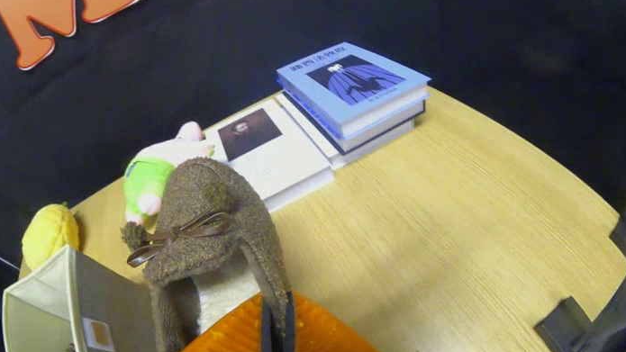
Going straight from the surface at (137, 77) to the tabletop at (460, 215) covers 71cm.
Relative to the camera, the tabletop at (460, 215) sits at a depth of 32cm.
Looking through the camera, the surface at (198, 23) is about 55cm away.
From where the picture was taken, the surface at (214, 340) is about 9cm away.
Looking through the camera, the surface at (304, 281) is about 32cm away.
Seen from the camera, the surface at (409, 12) lies further off than the surface at (386, 322) by about 44cm.
From the lens, the surface at (137, 77) is about 57cm away.
The z-distance from the camera to the surface at (112, 100) is 57cm.
